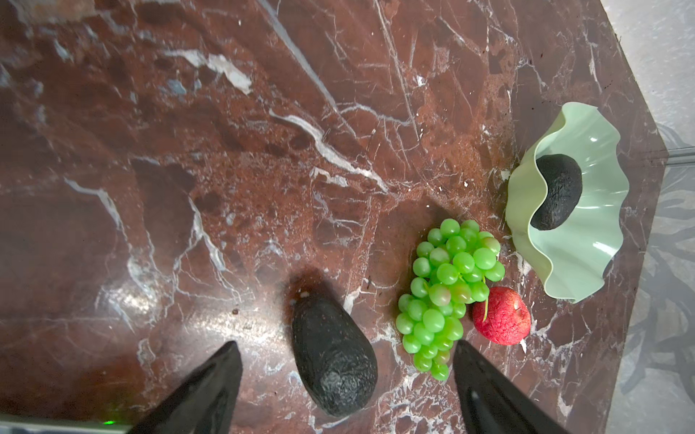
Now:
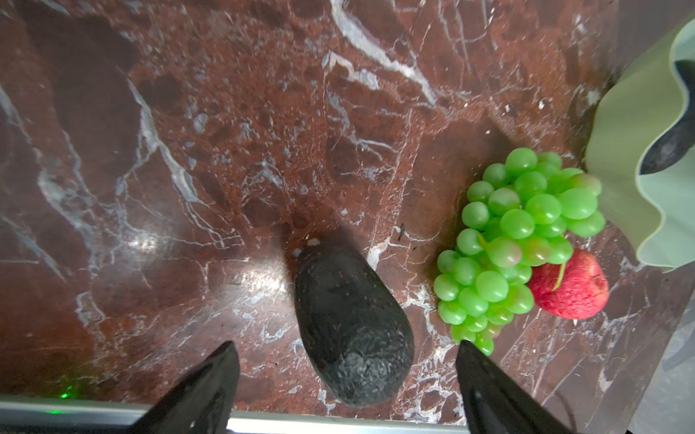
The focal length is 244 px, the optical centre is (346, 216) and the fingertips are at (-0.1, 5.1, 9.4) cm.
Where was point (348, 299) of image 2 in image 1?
[329, 333]
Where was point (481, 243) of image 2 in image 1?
[426, 288]
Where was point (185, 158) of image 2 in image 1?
[219, 241]
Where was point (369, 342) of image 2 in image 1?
[343, 363]
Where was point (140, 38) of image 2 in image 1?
[198, 172]
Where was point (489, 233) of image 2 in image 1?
[432, 280]
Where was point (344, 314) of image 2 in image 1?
[326, 344]
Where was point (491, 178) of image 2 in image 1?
[432, 239]
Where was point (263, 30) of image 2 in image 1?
[272, 160]
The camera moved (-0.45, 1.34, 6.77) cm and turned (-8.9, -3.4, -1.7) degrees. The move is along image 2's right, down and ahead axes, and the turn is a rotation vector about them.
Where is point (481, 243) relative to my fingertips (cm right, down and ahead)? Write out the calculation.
In image 1: (426, 288)
Lens distortion: small
Without the rotation = (426, 288) rotated by (8.9, 3.4, 1.7) degrees = (438, 252)
Shift in x = 438 − 481 = -43 px
Pixels from centre = 438 − 346 = 92 px
Depth = (focal length × move right − pixels from centre × move ahead) / shift = (244 × (-0.45) − 92 × 6.77) / (-43) = (-109.8 − 622.84) / (-43) = -732.64 / (-43) = 17.0 cm
Right of the camera = (x − centre x) × depth / focal length = (481 − 346) × 17.0 / 244 = 9.4 cm
Down from the camera = (y − centre y) × depth / focal length = (243 − 216) × 17.0 / 244 = 1.9 cm
Offset = (right, down, depth) − fingertips = (9.4, 1.9, 17.0) − (-0.1, 5.1, 9.4) = (9.5, -3.2, 7.6) cm
Between the fingers? no
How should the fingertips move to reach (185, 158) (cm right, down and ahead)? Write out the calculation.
In image 1: (219, 241)
Lens distortion: small
Without the rotation = (219, 241) rotated by (8.9, 3.4, 1.7) degrees = (237, 199)
Shift in x = 237 − 185 = 52 px
Pixels from centre = 237 − 346 = -109 px
Depth = (focal length × move right − pixels from centre × move ahead) / shift = (244 × (-0.45) − (-109) × 6.77) / 52 = (-109.8 − (-737.93)) / 52 = 628.13 / 52 = 12.1 cm
Right of the camera ≈ -8.0 cm
Down from the camera ≈ -2.7 cm
Offset = (right, down, depth) − fingertips = (-8.0, -2.7, 12.1) − (-0.1, 5.1, 9.4) = (-7.9, -7.8, 2.7) cm
Between the fingers? no
